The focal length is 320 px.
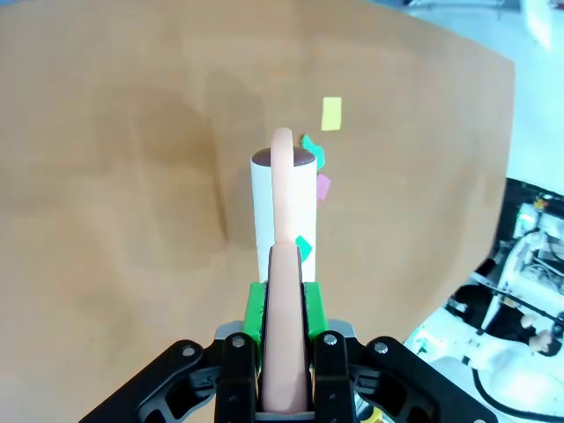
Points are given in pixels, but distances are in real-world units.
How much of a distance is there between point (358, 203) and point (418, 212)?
15.2 centimetres

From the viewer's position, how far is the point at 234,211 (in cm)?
25.7

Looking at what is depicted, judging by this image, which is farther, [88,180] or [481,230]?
[481,230]

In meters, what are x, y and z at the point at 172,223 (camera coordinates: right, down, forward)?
(-0.081, 0.005, 0.227)

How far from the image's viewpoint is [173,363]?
8.9 cm

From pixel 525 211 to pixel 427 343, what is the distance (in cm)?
117.7

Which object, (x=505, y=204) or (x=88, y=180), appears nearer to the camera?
(x=88, y=180)

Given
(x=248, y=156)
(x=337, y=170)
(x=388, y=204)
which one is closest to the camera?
(x=248, y=156)

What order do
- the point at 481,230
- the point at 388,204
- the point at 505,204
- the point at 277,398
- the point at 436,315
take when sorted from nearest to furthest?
the point at 277,398
the point at 388,204
the point at 481,230
the point at 436,315
the point at 505,204

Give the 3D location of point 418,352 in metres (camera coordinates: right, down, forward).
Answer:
(0.425, 0.425, 0.870)

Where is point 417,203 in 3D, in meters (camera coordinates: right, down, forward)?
(0.196, -0.019, 0.435)

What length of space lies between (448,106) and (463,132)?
0.262 feet

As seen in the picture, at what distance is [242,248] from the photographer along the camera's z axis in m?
0.273

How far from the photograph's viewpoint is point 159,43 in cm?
18.0

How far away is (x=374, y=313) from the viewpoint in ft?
1.510

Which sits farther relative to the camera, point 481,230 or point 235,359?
point 481,230

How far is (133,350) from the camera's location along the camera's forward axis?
23.5 cm

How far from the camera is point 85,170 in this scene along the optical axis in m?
0.178

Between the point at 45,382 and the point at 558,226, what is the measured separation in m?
2.035

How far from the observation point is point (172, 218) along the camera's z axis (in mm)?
226

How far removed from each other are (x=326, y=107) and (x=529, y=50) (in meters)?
1.342

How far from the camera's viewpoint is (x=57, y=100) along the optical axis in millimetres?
153

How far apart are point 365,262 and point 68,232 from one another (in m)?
0.332
